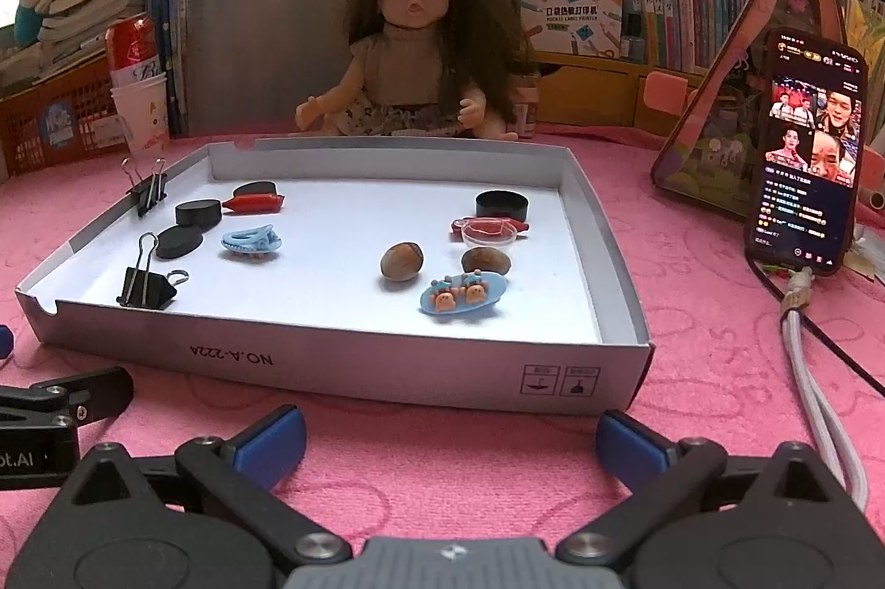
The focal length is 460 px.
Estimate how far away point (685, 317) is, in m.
0.22
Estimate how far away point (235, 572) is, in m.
0.05
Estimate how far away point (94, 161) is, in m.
0.47
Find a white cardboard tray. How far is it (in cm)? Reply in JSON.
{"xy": [342, 225], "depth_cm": 28.0}
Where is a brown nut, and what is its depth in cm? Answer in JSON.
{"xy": [403, 262], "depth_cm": 22.6}
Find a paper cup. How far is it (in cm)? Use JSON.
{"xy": [139, 102], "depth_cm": 41.3}
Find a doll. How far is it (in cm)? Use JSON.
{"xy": [434, 36], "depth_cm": 38.3}
